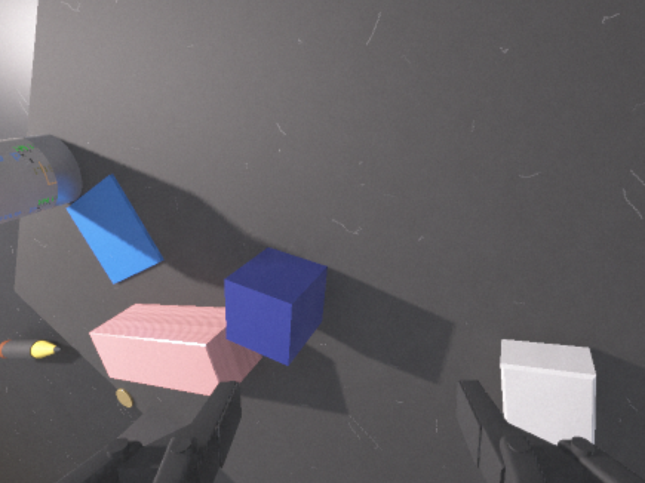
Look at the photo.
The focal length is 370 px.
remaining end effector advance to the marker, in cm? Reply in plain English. To be level with the marker, the gripper must still advance 19.2 cm.
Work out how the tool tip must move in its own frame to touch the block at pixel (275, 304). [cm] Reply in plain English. For the jaws to reach the block at pixel (275, 304), they need to travel 3.1 cm left, 1.1 cm up and 4.5 cm forward.
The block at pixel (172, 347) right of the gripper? no
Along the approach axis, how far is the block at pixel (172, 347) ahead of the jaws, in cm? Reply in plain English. For the fingertips to be even with the block at pixel (172, 347), the arm must advance 7.9 cm.
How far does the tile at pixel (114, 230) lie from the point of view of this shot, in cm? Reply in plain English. The z-distance from the camera to the tile at pixel (114, 230) is 24.2 cm.
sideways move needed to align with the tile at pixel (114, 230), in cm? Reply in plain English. Relative to the jaws, the side-to-side position of the tile at pixel (114, 230) is 15.0 cm left.
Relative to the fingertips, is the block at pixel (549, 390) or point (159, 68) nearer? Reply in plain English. Of the block at pixel (549, 390) and point (159, 68), the one the claw is nearest to is the block at pixel (549, 390).
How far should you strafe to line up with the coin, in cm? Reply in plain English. The off-center distance of the coin from the gripper centerline is 18.6 cm left.
